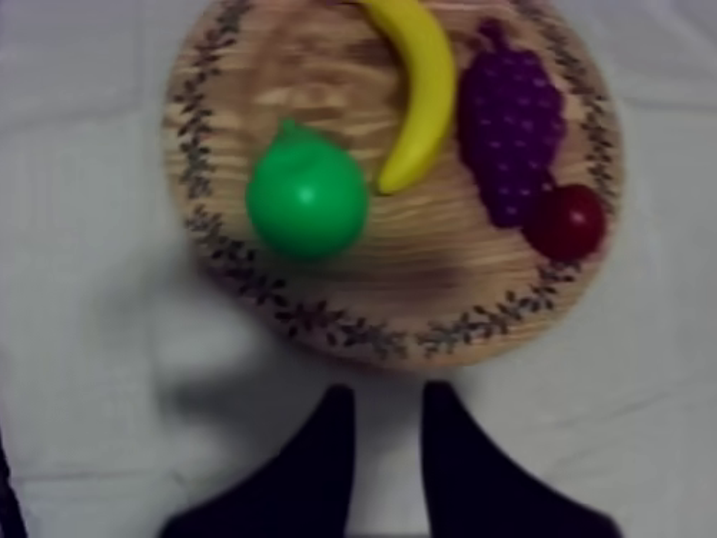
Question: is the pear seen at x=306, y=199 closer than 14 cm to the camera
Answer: No.

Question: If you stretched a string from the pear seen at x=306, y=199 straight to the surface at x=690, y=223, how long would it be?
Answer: The distance separating the pear seen at x=306, y=199 and the surface at x=690, y=223 is roughly 28.9 cm.

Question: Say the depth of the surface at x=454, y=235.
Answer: The surface at x=454, y=235 is at a depth of 33.0 cm.

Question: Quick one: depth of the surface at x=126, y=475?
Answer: The depth of the surface at x=126, y=475 is 28.7 cm.

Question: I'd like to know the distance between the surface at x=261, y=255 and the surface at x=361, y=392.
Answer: Measured in 3D, the distance from the surface at x=261, y=255 to the surface at x=361, y=392 is 9.6 cm.

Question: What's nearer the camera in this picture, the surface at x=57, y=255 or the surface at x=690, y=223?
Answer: Comparing how far the surface at x=57, y=255 and the surface at x=690, y=223 are from the camera, the nearer is the surface at x=57, y=255.

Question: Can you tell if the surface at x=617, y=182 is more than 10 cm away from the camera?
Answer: Yes.

